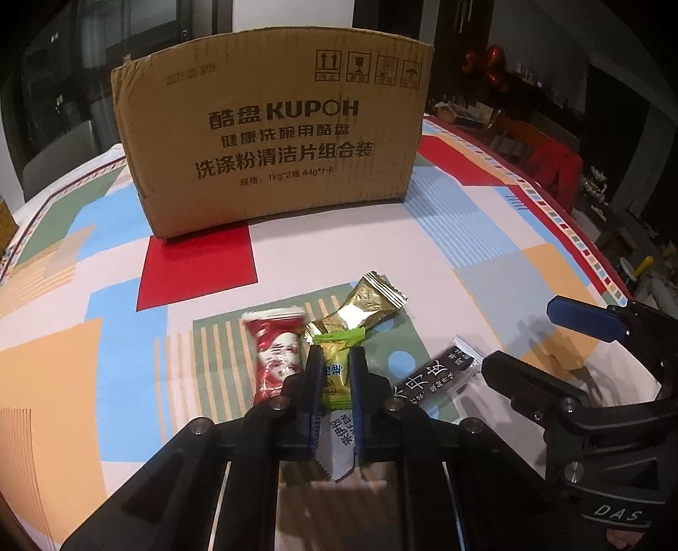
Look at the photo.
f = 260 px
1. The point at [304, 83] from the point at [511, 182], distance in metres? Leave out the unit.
0.351
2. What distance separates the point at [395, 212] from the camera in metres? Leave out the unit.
0.228
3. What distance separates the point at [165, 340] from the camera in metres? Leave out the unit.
0.136
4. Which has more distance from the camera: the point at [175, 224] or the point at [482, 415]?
point at [175, 224]
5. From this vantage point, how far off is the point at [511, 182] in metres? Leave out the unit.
0.316
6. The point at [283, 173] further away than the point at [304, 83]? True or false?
true
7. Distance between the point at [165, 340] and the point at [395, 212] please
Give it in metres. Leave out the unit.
0.211
